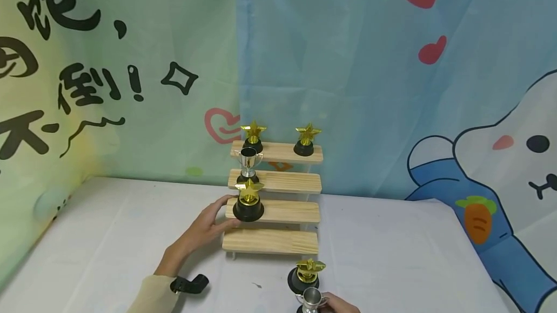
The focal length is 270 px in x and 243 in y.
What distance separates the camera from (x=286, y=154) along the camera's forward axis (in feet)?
1.90

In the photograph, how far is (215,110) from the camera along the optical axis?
0.58 metres

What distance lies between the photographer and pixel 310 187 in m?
0.59

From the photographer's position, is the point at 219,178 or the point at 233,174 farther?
the point at 219,178

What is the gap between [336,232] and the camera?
0.66m

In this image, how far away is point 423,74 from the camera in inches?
19.90

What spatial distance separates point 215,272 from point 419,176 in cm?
58.4

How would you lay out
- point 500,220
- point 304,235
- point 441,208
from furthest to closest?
point 441,208 → point 500,220 → point 304,235

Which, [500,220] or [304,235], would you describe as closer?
[304,235]

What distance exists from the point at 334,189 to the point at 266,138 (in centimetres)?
26.0

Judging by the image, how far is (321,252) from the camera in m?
0.62

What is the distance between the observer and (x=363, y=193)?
770 millimetres

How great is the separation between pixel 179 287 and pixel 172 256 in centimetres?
6.1

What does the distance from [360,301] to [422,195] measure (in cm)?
41.6

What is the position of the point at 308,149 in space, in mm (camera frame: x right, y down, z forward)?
(65, -17, 595)

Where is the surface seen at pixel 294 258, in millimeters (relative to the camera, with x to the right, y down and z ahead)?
(36, 253, 602)

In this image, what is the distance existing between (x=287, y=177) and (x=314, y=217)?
0.366ft

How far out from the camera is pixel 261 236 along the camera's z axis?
0.57 metres

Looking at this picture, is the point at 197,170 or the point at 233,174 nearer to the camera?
the point at 233,174

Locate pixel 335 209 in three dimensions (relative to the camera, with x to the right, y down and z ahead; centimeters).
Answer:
(15.0, 15.6, 71.0)

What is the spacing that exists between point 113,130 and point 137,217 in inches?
9.26

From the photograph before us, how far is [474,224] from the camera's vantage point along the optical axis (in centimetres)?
73.3

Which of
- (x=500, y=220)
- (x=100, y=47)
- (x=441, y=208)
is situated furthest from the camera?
(x=441, y=208)
